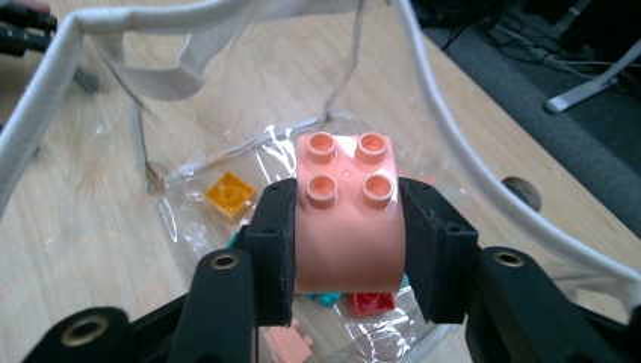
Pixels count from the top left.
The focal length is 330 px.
From where this photo was taken, how far away is the spot at pixel x=454, y=256? Use m. A rough figure will do.
0.07 metres
what depth is the spot at pixel x=513, y=32 at
Use m. A rough figure will do.
1.65 metres
Depth of the spot at pixel x=215, y=224 from the viewer? Use m. A rough figure will do.
0.29 metres
